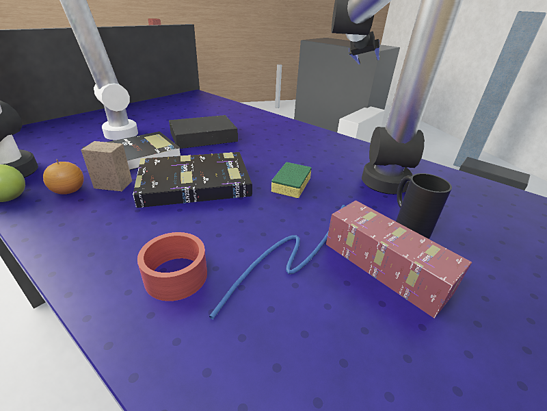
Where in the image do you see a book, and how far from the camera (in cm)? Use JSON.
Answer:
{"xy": [191, 179], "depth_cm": 63.9}

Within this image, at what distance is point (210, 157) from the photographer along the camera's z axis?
0.73 meters

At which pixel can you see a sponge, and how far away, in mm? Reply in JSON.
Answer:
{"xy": [291, 179], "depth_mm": 660}

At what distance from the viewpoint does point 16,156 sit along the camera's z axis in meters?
0.66

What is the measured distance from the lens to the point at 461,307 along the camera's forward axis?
0.44 m

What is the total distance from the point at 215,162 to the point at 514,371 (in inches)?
24.62

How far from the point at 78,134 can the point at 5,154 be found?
0.846 feet

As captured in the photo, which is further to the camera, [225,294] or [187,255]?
[187,255]

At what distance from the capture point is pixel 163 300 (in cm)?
42.4

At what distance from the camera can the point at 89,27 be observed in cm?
71.0

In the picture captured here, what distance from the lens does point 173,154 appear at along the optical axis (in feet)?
2.55

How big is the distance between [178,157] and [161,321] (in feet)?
1.39

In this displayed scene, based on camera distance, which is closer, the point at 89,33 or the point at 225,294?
the point at 225,294

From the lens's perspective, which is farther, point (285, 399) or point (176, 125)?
point (176, 125)

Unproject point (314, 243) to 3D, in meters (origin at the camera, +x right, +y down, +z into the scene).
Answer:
(0.072, 0.067, 0.538)

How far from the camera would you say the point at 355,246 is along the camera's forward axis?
485mm

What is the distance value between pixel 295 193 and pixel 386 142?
0.22m

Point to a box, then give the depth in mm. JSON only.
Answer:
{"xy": [397, 256], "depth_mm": 430}

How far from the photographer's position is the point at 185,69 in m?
1.27

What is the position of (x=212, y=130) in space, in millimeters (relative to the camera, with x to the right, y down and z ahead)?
(-171, -209, 847)
